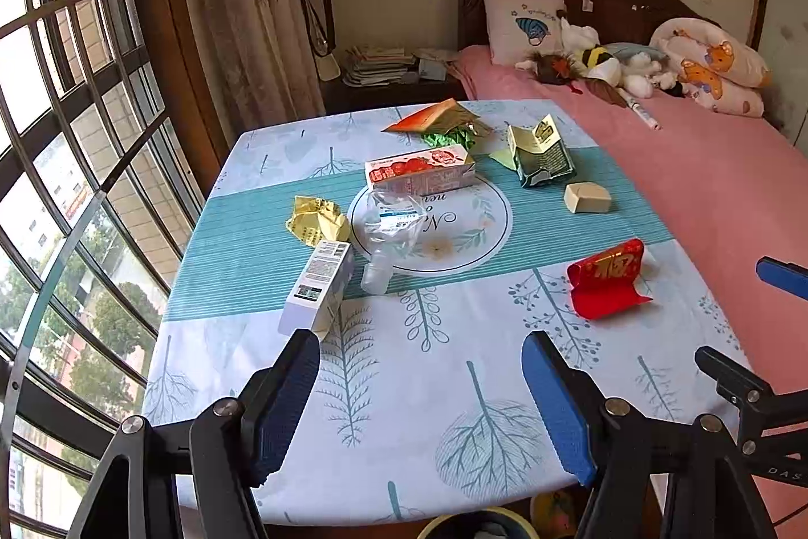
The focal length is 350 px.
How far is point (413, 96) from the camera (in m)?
1.212
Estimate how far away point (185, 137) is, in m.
0.753
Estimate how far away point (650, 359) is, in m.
0.275
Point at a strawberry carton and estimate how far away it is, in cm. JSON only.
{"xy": [419, 169], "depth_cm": 42.5}
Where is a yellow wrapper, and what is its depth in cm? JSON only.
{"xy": [318, 221], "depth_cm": 37.6}
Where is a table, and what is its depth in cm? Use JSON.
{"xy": [367, 466], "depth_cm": 23.3}
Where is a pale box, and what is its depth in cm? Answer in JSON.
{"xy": [320, 289], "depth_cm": 30.9}
